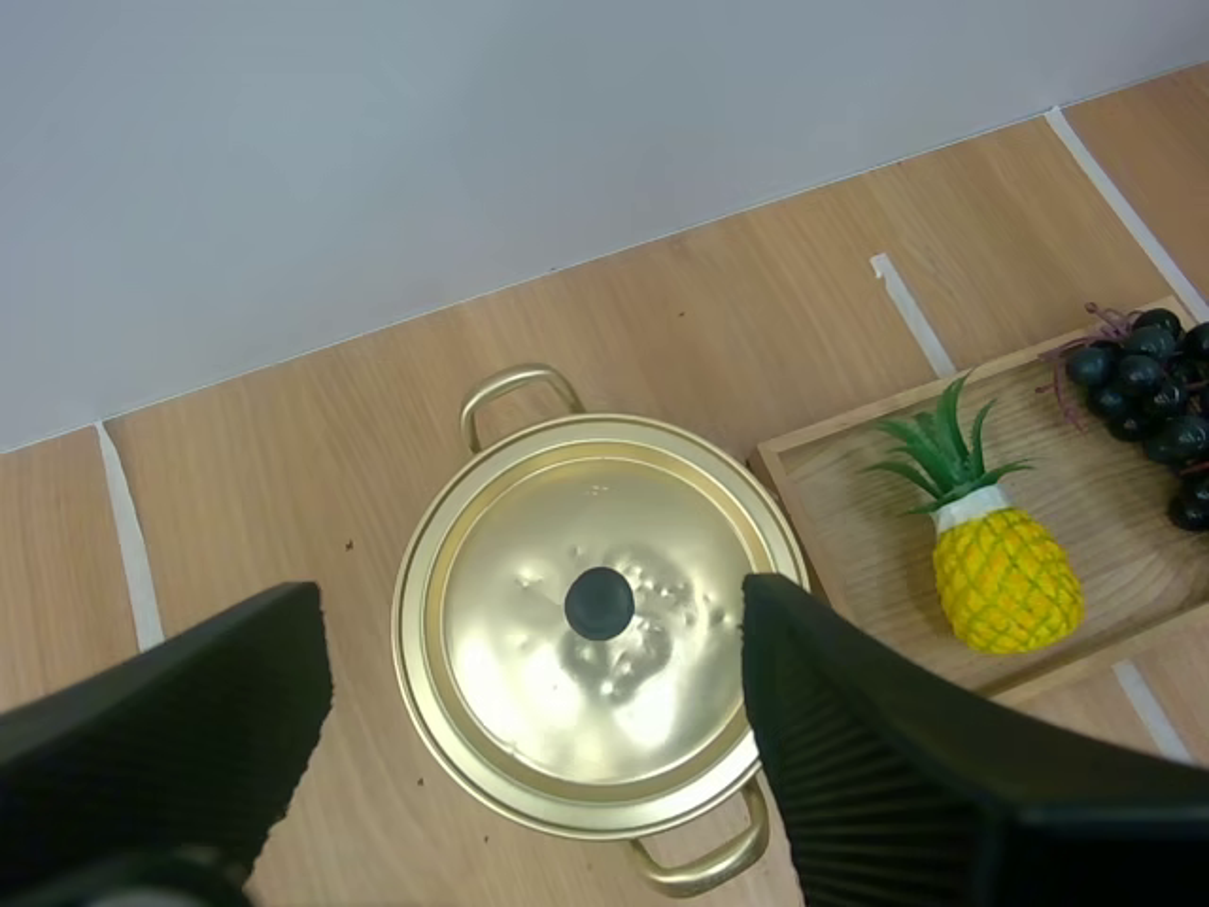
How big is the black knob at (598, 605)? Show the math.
True size ≈ 3.0 cm
Edges: (598, 567), (598, 641)
Size in pixels = 641 - 567 = 74 px
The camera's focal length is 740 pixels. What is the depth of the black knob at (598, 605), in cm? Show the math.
Depth = focal length * true size / size in pixels = 740 * 3.0 / 74 = 30.0 cm
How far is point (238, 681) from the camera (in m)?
0.095
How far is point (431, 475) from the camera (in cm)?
39.7
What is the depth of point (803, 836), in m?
0.093
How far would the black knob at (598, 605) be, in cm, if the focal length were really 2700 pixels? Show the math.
Depth = focal length * true size / size in pixels = 2700 * 3.0 / 74 = 109.5 cm
